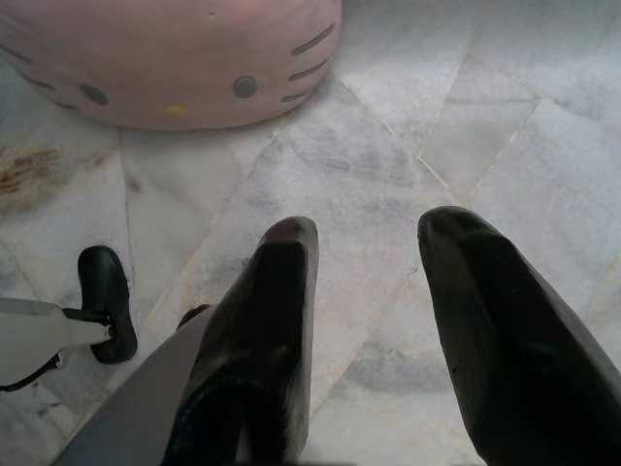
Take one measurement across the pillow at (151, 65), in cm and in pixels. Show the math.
True span ≈ 40.3 cm
Opposite edges: (12, 65), (330, 65)
Span in pixels = 330 - 12 = 318 px
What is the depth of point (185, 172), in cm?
63.6
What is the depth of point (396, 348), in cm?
63.2
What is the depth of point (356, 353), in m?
0.634
